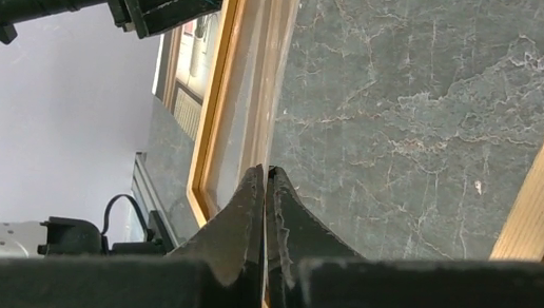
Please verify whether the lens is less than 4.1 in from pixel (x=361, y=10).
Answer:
no
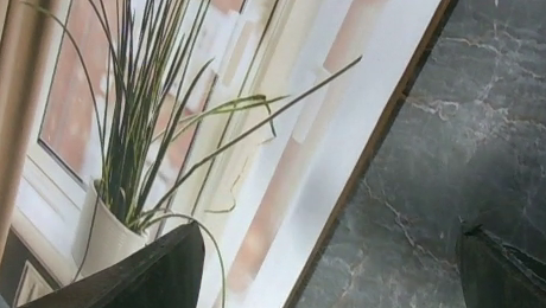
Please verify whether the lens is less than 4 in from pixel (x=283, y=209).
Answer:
no
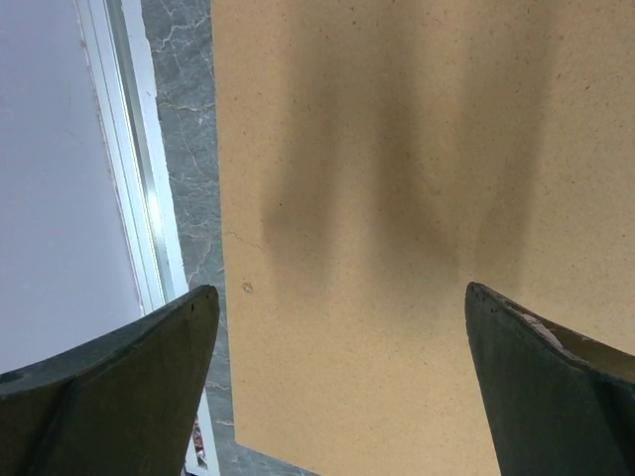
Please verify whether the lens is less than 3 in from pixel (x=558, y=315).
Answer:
no
